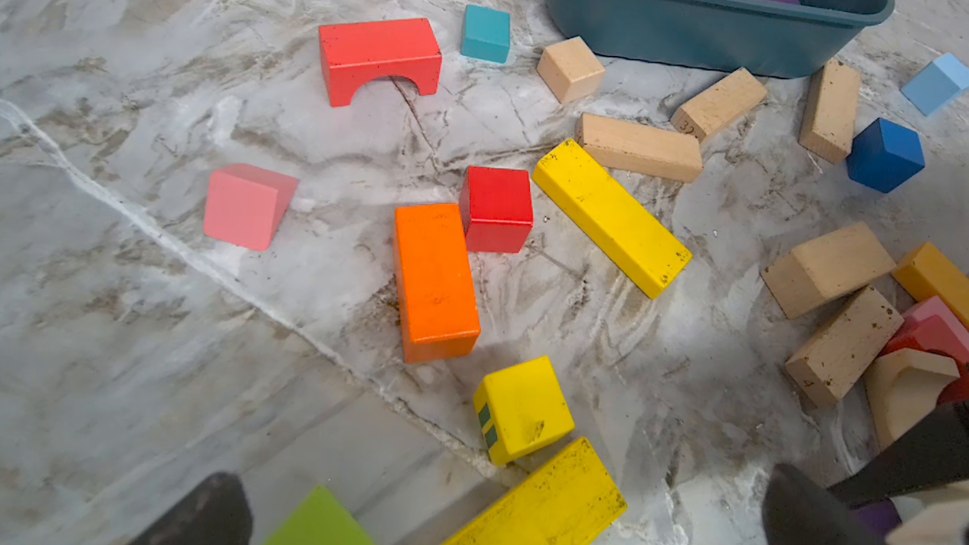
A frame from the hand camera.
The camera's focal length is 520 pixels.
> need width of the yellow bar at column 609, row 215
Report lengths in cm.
About 3.1 centimeters.
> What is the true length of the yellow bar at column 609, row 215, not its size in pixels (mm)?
About 86 millimeters.
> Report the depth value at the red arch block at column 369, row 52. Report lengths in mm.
About 259 millimeters.
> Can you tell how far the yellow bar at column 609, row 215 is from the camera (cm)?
About 26.3 centimeters.
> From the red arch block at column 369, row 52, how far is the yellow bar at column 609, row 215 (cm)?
About 14.3 centimeters.
